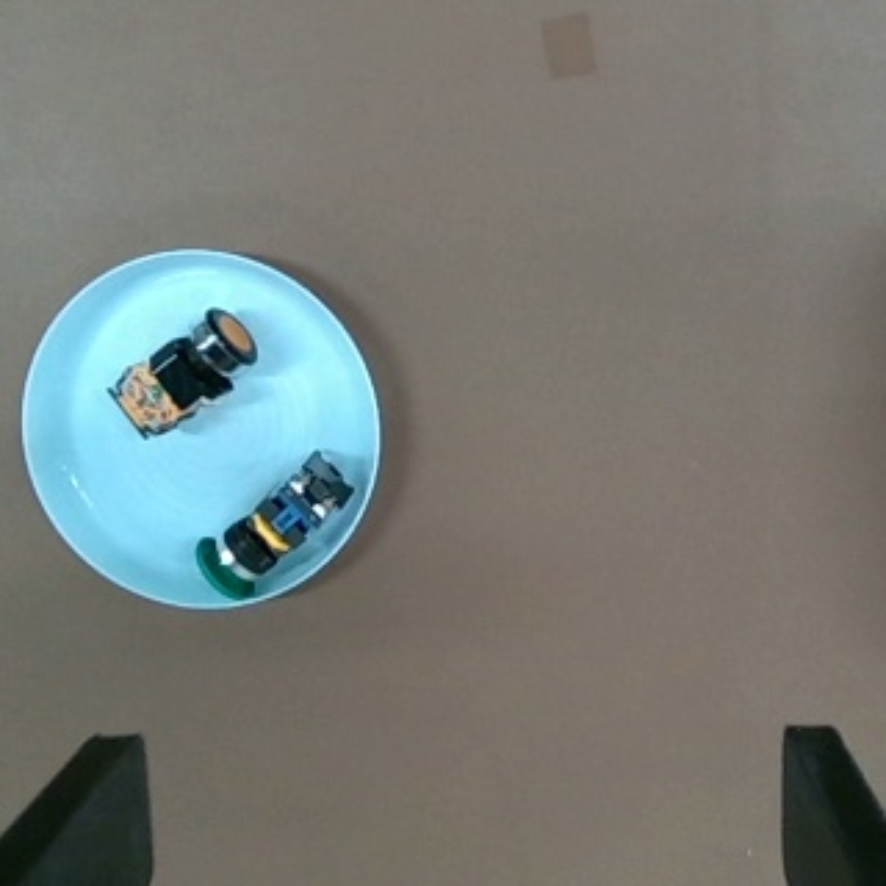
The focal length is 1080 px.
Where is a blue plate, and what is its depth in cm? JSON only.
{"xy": [128, 499], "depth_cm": 56.9}
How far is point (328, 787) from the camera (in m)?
0.578
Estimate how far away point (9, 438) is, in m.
0.569
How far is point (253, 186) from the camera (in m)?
0.547
